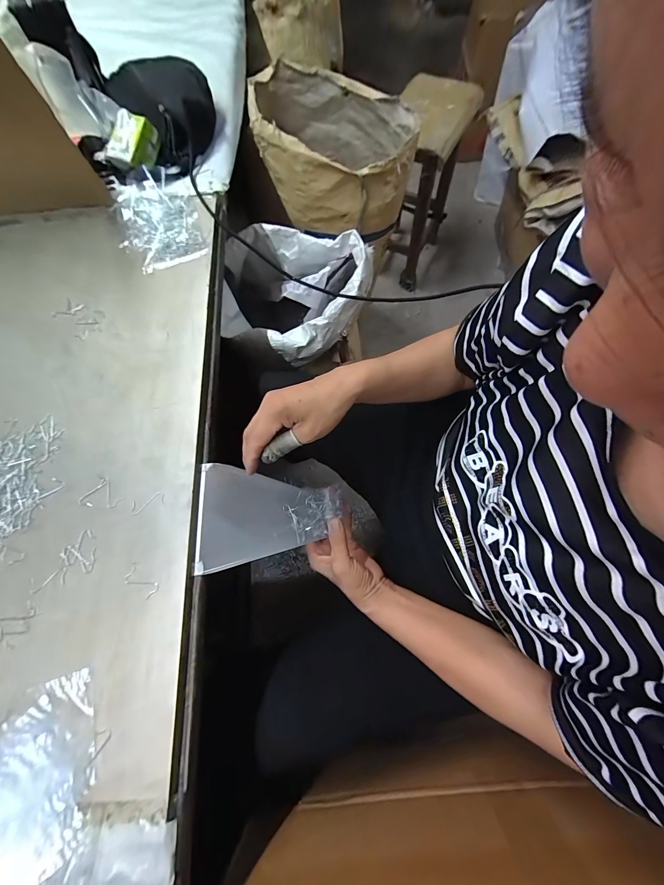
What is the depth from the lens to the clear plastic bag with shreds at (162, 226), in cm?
47.8
